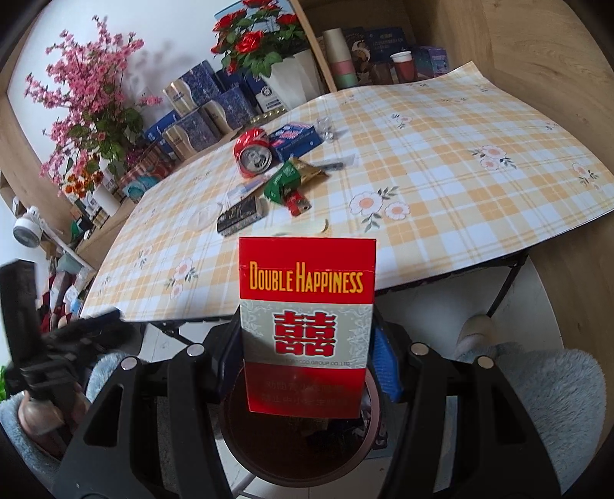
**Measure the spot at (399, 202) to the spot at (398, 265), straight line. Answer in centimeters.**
About 8.1 centimeters

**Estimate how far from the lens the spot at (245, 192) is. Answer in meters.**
About 0.352 meters

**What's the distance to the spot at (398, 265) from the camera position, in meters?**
About 0.197 meters

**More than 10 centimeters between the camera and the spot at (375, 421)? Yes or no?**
Yes

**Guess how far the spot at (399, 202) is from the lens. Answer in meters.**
About 0.242 meters

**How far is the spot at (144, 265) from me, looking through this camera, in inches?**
About 14.8 inches

